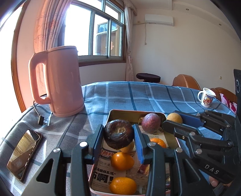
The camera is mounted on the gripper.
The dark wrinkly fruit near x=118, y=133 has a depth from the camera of 10.6 centimeters.
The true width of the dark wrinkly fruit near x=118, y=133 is 3.8 centimeters.
